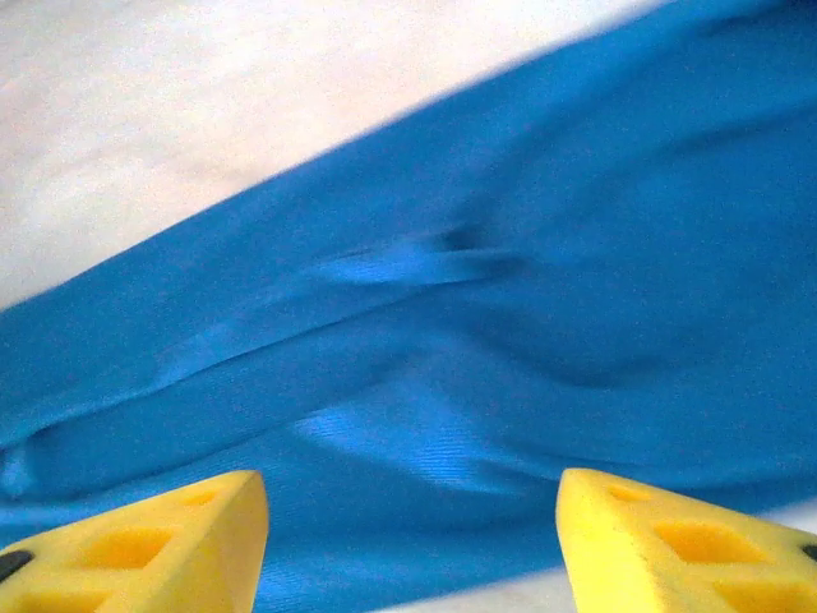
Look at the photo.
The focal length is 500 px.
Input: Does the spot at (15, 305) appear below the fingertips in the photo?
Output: No
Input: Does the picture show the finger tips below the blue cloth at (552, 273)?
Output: Yes
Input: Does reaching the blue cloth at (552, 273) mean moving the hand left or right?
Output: Right
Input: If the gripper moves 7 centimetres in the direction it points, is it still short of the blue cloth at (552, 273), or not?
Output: Yes
